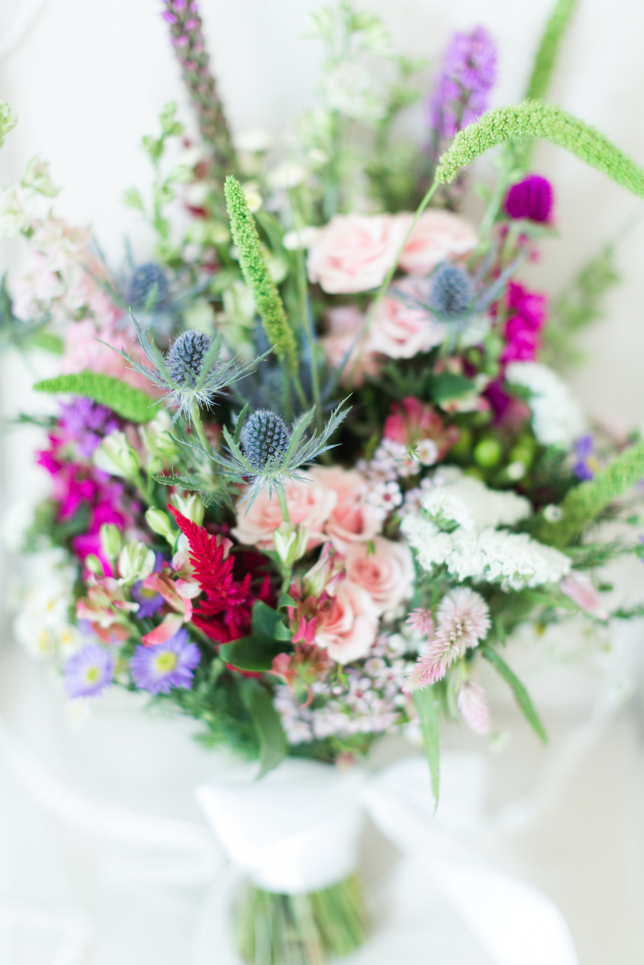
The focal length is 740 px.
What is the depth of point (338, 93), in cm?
36.0
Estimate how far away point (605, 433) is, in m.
0.426
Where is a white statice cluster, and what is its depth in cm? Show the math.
Pixel: (480, 536)
Endpoints: (420, 508), (565, 575)
Size in the image = √((565 − 420)² + (575 − 508)²) = 160 px
Physical size ≈ 6.6 cm
Depth = focal length × physical size ÷ size in the image = 740 × 6.6 ÷ 160 = 30.5 cm
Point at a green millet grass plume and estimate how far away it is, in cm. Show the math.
Pixel: (259, 274)
Endpoints: (228, 177), (291, 370)
Size in the image = √((291 − 228)² + (370 − 177)²) = 203 px
Physical size ≈ 7.6 cm
Depth = focal length × physical size ÷ size in the image = 740 × 7.6 ÷ 203 = 27.7 cm
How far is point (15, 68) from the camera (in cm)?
37.7
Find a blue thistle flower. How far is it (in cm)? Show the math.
Pixel: (187, 370)
Endpoints: (121, 350), (236, 381)
Size in the image = √((236 − 121)² + (381 − 350)²) = 119 px
Physical size ≈ 4.3 cm
Depth = focal length × physical size ÷ size in the image = 740 × 4.3 ÷ 119 = 26.7 cm
